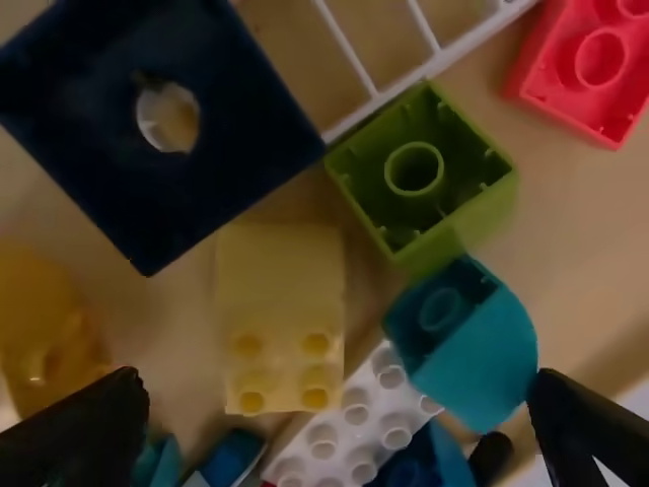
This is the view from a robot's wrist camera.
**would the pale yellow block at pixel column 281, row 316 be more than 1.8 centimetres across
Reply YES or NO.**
YES

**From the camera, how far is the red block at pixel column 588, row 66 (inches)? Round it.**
Approximately 4 inches.

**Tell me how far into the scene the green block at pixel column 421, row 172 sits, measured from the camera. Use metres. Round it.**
I'd say 0.09 metres.

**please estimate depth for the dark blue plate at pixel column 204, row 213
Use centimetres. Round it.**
Depth: 6 centimetres.

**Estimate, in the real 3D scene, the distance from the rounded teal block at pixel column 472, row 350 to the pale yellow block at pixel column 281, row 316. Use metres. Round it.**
They're about 0.05 metres apart.

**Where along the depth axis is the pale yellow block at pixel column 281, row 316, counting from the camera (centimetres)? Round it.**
Its depth is about 10 centimetres.

